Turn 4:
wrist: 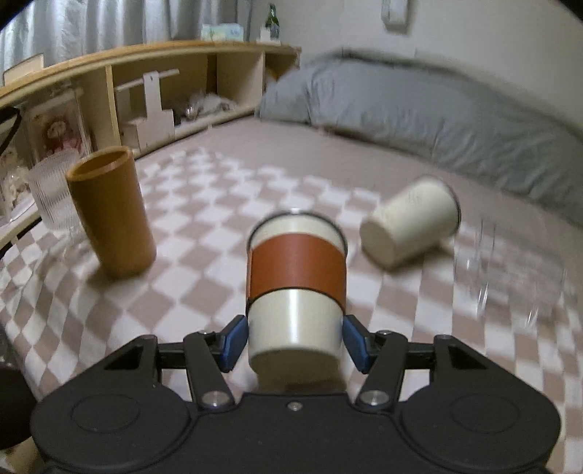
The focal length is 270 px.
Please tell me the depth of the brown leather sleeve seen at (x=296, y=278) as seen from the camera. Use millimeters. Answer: 134 millimeters, roughly.
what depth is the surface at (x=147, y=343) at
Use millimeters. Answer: The camera is 78 millimeters from the surface at (x=147, y=343).
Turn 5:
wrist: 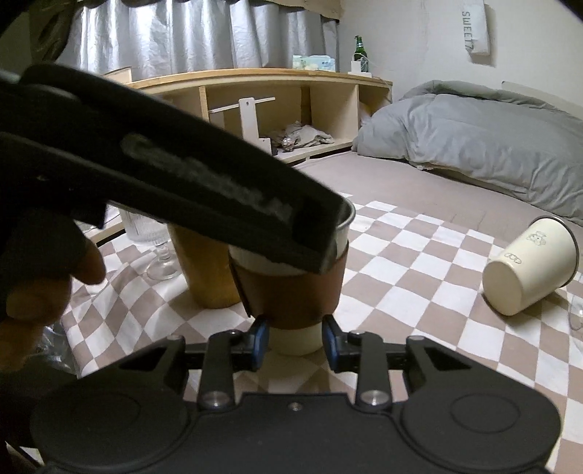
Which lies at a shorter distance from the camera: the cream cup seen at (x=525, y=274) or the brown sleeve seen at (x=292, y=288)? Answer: Going with the brown sleeve.
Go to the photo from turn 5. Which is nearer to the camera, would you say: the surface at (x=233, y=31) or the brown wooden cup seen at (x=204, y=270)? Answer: The brown wooden cup seen at (x=204, y=270) is in front.
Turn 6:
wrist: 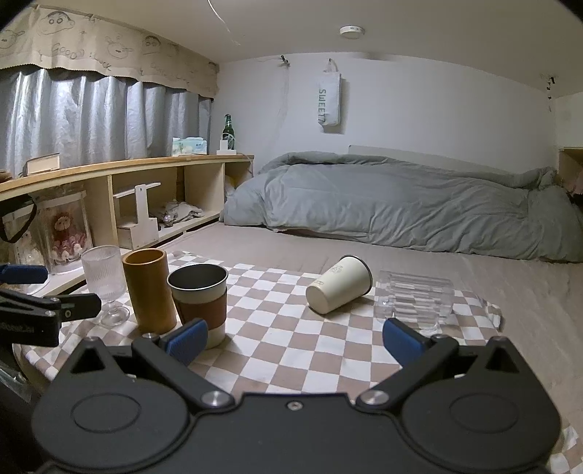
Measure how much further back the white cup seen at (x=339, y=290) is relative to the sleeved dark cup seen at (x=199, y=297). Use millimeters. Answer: Around 130 millimeters, I think.
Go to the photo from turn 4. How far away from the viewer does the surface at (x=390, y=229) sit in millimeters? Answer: 250 millimeters from the camera.
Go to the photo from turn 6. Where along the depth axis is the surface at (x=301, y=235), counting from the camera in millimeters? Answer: That's 1154 millimeters.
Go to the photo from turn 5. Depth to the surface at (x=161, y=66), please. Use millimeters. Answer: It's about 667 millimeters away.
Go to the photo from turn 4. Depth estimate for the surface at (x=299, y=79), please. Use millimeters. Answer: Roughly 865 millimeters from the viewpoint.
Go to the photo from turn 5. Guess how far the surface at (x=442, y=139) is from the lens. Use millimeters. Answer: The surface at (x=442, y=139) sits about 749 millimeters away.
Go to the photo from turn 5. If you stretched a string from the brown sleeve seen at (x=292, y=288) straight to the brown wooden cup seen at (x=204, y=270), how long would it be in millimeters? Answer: That's roughly 120 millimeters.
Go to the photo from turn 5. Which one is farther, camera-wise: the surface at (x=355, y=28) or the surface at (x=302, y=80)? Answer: It's the surface at (x=355, y=28).
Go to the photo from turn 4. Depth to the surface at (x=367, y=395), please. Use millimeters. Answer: 58 millimeters.
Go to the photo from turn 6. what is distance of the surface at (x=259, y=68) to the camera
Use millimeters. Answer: 1360 millimeters, roughly.
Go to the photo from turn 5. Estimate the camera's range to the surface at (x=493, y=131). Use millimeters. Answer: Approximately 664 millimeters.
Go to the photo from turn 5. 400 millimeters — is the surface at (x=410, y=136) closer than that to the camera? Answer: No
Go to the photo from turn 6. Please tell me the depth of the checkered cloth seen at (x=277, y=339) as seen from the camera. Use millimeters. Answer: About 386 millimeters from the camera.
